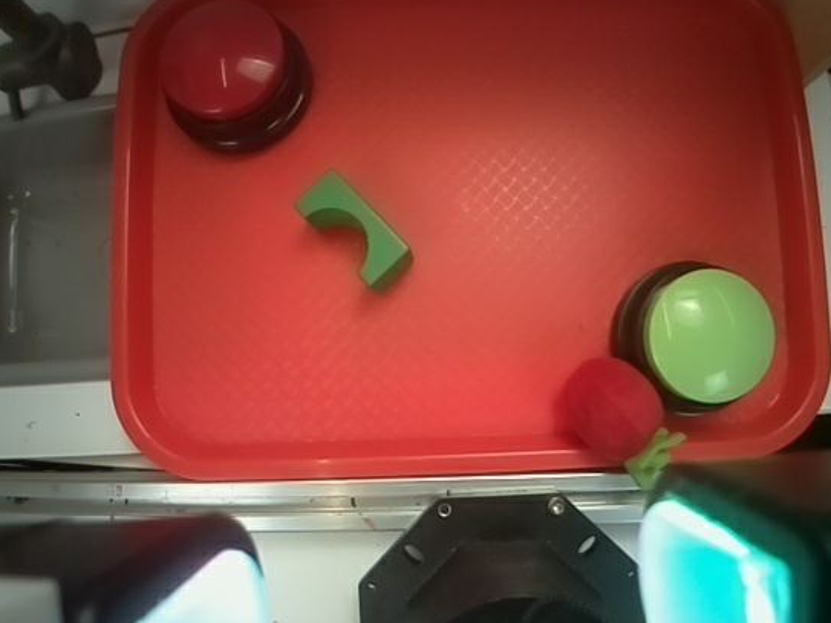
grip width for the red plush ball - 0.051 m
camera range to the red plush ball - 0.248 m
